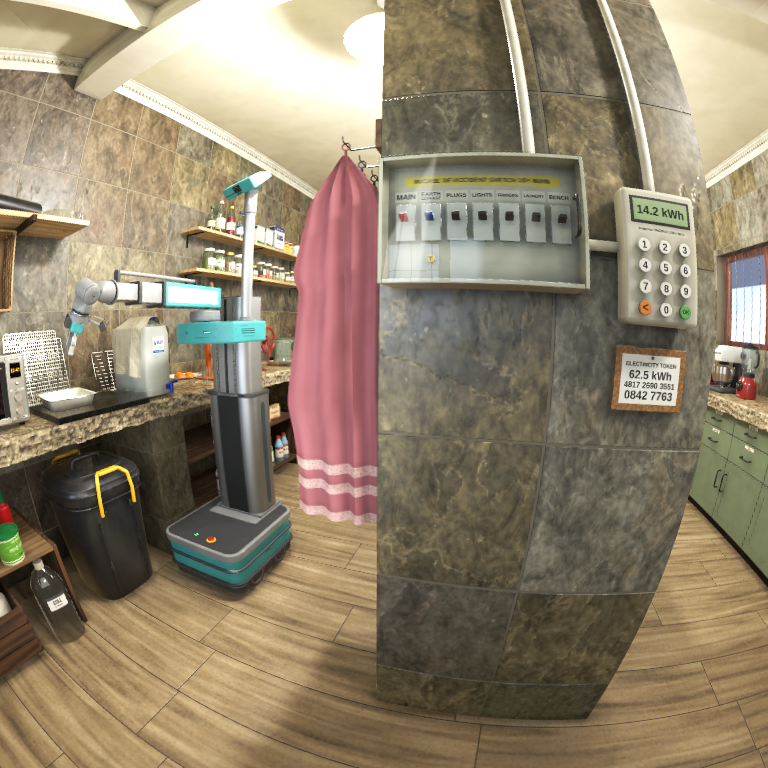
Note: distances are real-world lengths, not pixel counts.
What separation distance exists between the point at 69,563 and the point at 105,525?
69.8cm

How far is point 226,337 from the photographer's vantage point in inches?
56.07

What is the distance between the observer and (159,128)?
1857 millimetres

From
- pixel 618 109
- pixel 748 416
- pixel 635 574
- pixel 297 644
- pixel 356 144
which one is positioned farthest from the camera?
pixel 356 144

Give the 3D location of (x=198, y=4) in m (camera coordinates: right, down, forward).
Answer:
(-0.793, -1.622, 0.867)

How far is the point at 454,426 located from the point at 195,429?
241.0 centimetres

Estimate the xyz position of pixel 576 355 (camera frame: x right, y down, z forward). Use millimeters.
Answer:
(385, -57, 684)

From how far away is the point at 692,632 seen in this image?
101.2 cm

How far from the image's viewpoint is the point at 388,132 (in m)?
0.715

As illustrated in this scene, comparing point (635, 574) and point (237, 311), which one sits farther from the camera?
point (237, 311)

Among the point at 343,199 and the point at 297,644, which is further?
the point at 297,644

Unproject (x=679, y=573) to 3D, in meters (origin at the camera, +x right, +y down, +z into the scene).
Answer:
(1.639, 1.051, 1.441)

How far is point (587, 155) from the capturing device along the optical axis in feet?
1.988

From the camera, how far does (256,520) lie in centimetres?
174.8

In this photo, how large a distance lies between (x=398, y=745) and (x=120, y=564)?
4.609 feet

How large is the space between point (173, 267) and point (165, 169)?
0.727m

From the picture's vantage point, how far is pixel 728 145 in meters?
1.637

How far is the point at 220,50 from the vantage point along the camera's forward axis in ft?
4.596

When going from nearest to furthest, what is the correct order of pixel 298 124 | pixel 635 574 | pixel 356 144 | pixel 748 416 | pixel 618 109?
pixel 618 109 → pixel 635 574 → pixel 748 416 → pixel 298 124 → pixel 356 144

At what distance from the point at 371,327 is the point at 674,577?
2.081m

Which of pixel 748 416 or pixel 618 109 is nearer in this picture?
pixel 618 109

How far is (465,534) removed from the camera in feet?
2.640

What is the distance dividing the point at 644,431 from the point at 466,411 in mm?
397
